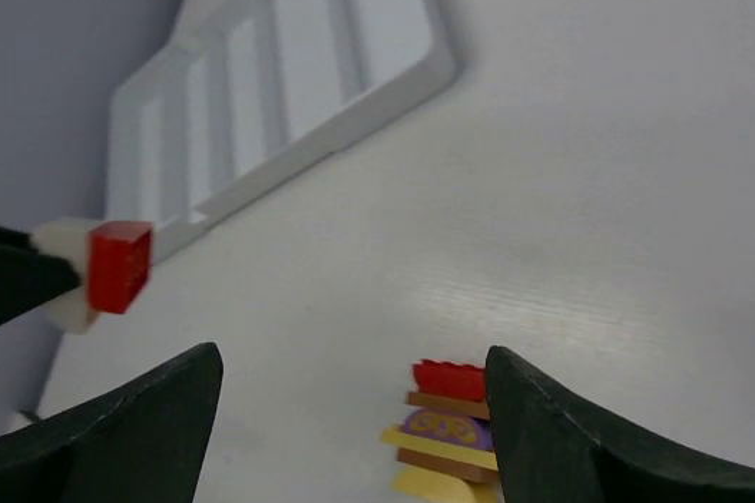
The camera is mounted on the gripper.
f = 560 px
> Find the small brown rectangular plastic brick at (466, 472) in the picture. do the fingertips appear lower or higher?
Higher
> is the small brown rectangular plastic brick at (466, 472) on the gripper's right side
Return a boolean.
True
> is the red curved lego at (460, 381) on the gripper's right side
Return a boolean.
True
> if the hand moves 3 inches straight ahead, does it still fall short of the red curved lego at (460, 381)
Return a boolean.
True
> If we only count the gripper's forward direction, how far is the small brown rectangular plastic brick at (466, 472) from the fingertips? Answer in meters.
0.053
